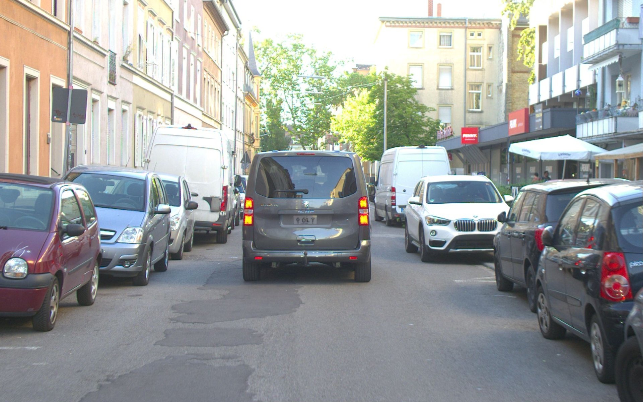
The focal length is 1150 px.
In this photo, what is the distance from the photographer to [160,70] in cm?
4331

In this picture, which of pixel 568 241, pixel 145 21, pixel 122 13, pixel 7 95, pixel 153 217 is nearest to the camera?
pixel 568 241

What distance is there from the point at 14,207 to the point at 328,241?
5.18 m

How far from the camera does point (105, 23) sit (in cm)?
3284

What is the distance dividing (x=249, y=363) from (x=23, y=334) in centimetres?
272

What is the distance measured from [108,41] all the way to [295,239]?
18.8 m

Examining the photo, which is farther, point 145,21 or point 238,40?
point 238,40

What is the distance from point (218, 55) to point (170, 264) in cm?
4723

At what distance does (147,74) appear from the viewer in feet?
130

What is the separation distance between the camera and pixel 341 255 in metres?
15.6

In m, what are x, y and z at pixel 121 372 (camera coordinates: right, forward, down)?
(-1.55, 9.02, 1.37)

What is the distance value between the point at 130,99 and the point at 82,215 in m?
24.3

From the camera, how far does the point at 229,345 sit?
10.4m

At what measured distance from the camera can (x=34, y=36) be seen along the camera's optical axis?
80.5 feet

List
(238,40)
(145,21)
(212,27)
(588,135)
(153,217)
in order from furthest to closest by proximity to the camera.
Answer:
1. (238,40)
2. (212,27)
3. (588,135)
4. (145,21)
5. (153,217)

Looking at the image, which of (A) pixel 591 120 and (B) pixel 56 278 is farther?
(A) pixel 591 120

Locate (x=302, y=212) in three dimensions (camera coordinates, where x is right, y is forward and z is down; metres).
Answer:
(-0.22, 15.59, 0.21)

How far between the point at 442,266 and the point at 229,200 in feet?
21.8

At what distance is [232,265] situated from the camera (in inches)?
811

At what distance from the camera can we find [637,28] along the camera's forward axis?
3677 cm

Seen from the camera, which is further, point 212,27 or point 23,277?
point 212,27

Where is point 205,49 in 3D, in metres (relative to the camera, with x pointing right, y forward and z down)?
(-5.79, 58.42, -7.47)

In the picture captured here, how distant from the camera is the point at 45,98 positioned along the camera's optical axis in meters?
25.6
